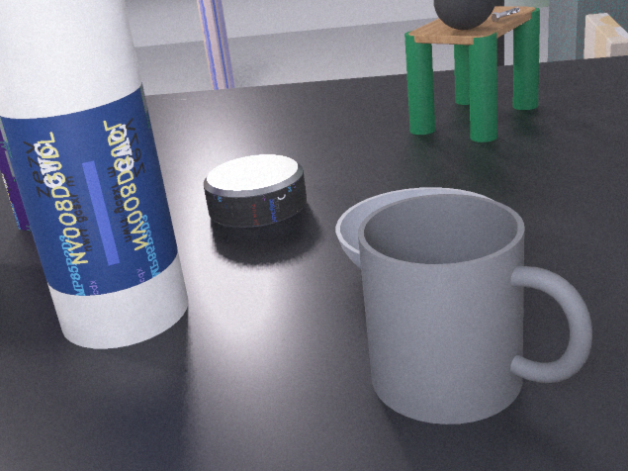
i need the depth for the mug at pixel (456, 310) approx. 0.357 m
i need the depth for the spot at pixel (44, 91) approx. 0.407 m
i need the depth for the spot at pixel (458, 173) approx. 0.672 m
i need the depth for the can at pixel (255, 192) approx. 0.601 m
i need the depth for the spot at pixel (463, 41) approx. 0.701 m
